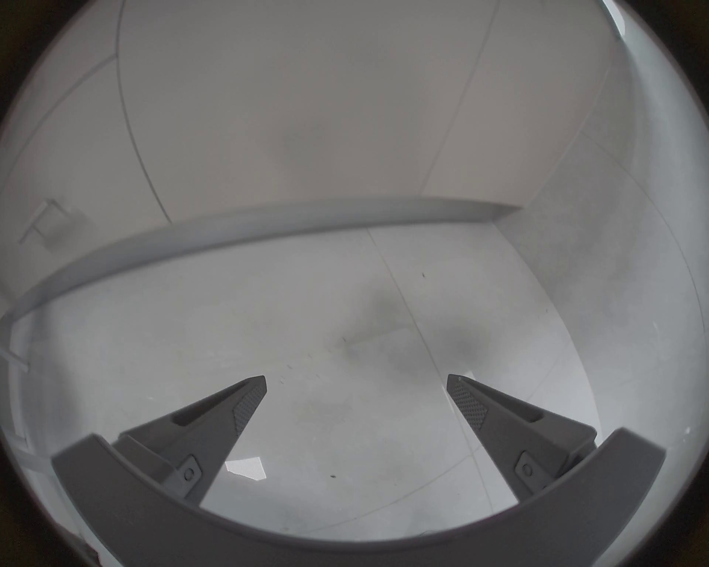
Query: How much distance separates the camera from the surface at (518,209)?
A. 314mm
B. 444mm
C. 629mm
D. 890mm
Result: B. 444mm
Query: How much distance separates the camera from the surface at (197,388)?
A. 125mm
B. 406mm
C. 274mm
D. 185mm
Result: D. 185mm
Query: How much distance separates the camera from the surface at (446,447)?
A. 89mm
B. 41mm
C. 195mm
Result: C. 195mm
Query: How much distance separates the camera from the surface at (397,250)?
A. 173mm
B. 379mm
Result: B. 379mm
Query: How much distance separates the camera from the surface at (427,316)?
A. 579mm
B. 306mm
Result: B. 306mm
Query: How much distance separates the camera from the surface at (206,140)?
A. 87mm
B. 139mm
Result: B. 139mm
